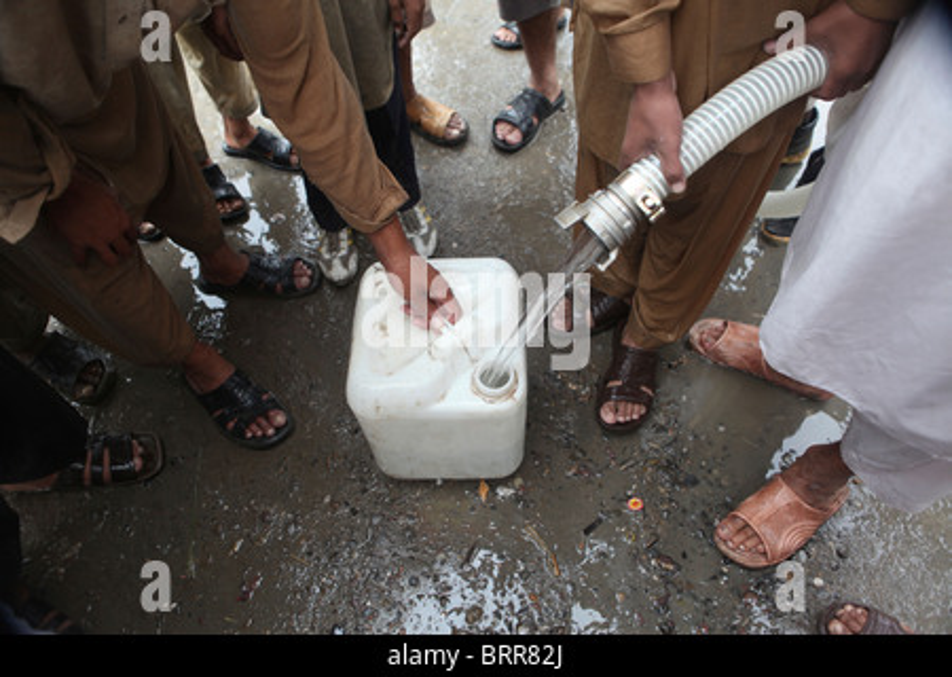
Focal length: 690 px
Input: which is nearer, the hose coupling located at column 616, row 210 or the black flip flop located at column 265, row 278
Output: hose coupling
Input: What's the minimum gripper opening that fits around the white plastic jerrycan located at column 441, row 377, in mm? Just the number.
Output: 264
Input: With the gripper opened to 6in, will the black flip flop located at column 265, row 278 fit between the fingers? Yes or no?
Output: Yes.
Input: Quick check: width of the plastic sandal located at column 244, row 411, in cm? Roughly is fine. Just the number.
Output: 11
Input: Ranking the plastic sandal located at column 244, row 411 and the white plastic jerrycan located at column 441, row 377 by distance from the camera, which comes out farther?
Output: plastic sandal
